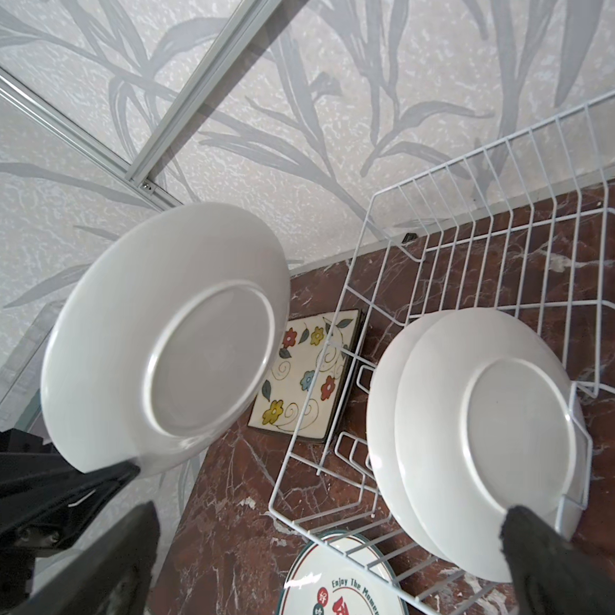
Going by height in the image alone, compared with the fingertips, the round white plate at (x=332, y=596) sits lower.
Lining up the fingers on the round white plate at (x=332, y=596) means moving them 0.013 m right and 0.383 m down.
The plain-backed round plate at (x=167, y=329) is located 0.150 m from the end effector's fingertips.
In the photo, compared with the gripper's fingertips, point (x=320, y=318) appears higher.
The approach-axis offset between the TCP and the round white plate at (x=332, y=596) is 0.177 m.
